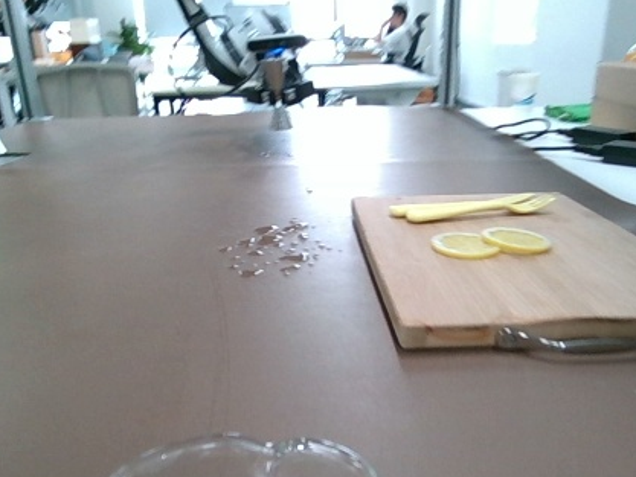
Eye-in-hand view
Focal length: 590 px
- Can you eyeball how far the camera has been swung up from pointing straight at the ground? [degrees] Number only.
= 72
